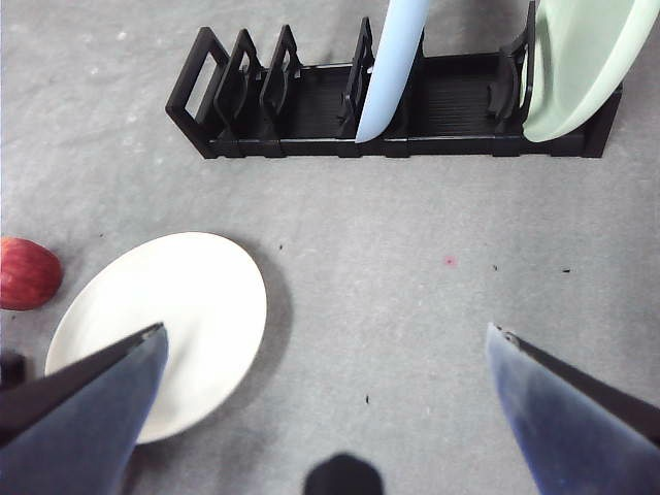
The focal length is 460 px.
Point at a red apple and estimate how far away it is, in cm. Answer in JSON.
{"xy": [26, 273], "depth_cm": 44.8}
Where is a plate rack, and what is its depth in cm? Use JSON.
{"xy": [308, 102], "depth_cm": 51.4}
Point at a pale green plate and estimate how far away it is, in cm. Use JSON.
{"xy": [576, 62], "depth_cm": 38.0}
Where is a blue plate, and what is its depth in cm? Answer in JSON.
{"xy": [393, 62], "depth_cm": 32.7}
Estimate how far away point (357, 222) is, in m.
0.435
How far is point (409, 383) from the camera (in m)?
0.358
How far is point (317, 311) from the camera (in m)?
0.405
